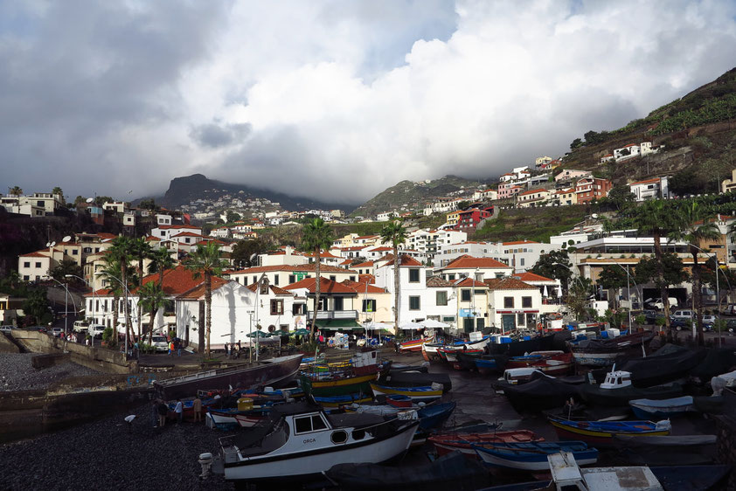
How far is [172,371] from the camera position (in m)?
37.2

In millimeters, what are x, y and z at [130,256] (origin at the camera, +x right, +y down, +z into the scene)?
(-24686, 1137, 53312)

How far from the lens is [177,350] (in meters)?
48.1

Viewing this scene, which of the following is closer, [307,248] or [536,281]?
[307,248]

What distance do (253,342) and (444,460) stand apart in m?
36.2

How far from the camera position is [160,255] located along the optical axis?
5491 cm

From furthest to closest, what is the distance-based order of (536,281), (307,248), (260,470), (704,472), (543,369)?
(536,281), (307,248), (543,369), (260,470), (704,472)

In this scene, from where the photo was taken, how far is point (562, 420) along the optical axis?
2125 cm

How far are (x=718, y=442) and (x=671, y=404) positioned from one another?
34.0 ft

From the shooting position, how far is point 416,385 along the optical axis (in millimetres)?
30875

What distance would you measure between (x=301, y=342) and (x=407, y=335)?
49.2 ft

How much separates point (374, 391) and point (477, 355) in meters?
15.6

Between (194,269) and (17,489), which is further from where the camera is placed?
(194,269)

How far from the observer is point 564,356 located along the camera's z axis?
39062 mm

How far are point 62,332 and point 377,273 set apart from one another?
3935cm

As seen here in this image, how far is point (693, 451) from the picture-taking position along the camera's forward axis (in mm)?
16906

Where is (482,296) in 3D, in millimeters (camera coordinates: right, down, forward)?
(14319, 6370, 63844)

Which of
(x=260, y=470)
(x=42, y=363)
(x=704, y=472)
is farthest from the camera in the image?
(x=42, y=363)

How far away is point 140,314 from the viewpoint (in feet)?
166

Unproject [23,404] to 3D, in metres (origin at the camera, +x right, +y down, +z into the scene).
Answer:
(-21.05, 9.74, 31.28)

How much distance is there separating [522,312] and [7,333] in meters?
60.5

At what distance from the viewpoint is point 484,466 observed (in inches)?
679

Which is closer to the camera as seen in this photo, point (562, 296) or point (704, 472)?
point (704, 472)
